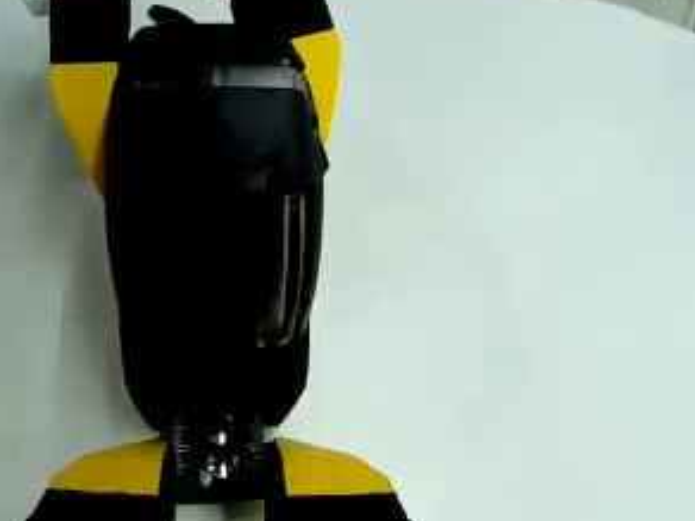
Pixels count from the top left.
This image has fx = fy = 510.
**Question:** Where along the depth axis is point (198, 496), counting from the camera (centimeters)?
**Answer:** It's roughly 11.4 cm from the lens.

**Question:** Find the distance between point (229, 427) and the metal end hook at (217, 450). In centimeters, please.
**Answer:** Somewhere around 0.7 cm.

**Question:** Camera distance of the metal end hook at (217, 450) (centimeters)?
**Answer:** The metal end hook at (217, 450) sits about 11.9 cm away.

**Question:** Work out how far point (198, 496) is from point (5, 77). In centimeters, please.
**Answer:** It comes to 25.5 cm.

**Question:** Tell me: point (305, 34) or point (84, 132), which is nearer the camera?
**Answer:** Point (84, 132), I think.

